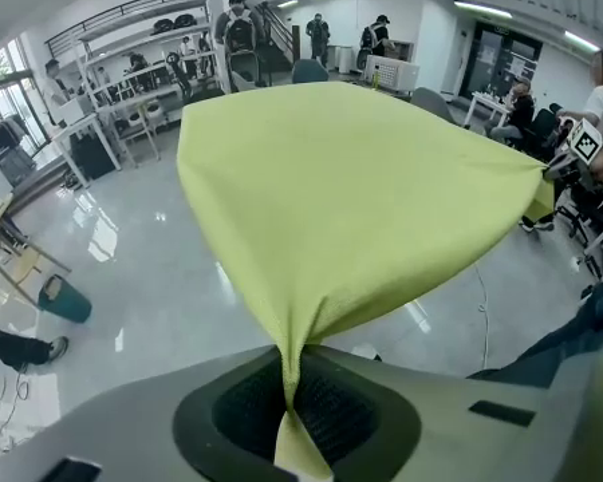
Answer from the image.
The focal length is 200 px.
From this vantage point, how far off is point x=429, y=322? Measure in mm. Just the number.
1138
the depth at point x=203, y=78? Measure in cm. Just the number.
289.0
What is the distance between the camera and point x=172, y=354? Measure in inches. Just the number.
39.1
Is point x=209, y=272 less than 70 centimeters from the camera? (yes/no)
no
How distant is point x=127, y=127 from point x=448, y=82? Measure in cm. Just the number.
895.9
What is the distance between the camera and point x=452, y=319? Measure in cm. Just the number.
114.0
